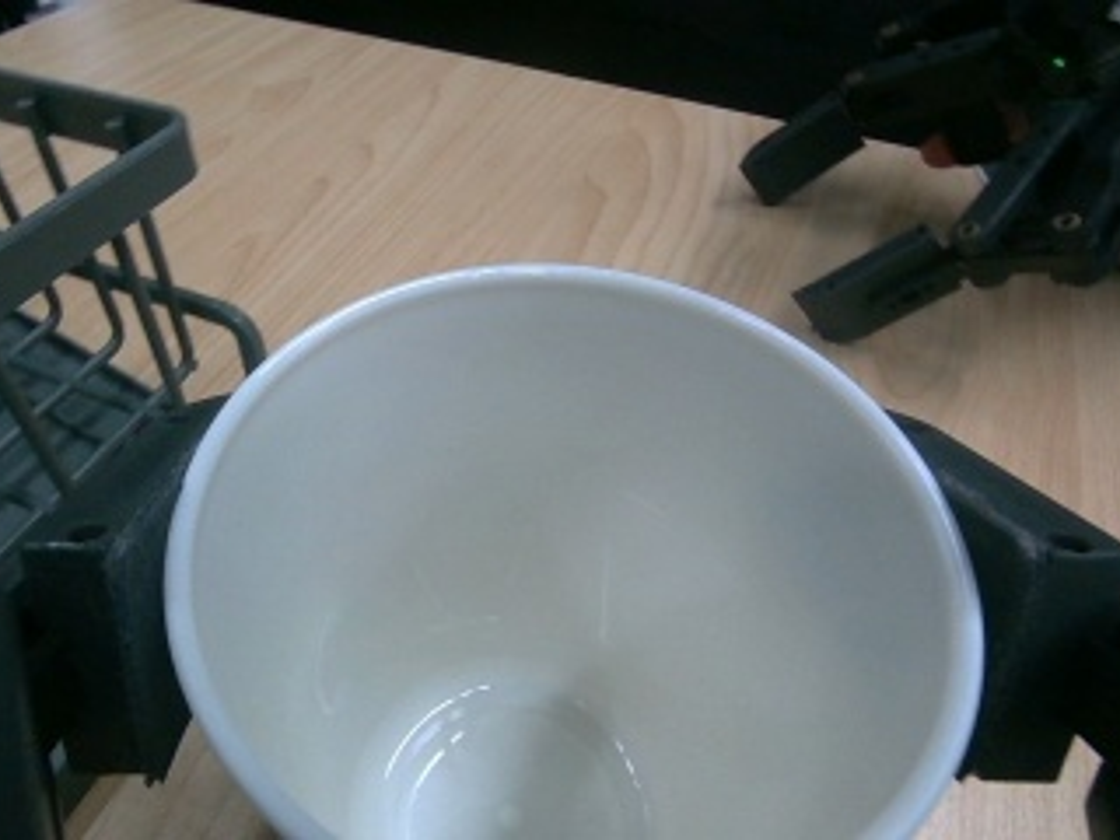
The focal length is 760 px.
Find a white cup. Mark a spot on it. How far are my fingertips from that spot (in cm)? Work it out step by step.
Where the fingertips would meet: pixel (526, 470), depth ≈ 11.4 cm
White cup: pixel (579, 561), depth ≈ 11.1 cm
Forward = object depth - fingertip depth = 11.1 - 11.4 = -0.3 cm
Right of the fingertips ≈ 0.7 cm
Down from the fingertips ≈ 1.3 cm
Distance = sqrt(forward^2 + right^2 + down^2) = sqrt((-0.3)^2 + 0.7^2 + 1.3^2) = 1.5 cm
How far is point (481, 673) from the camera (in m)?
0.125
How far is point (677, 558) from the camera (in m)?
0.099
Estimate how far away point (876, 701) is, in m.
0.073
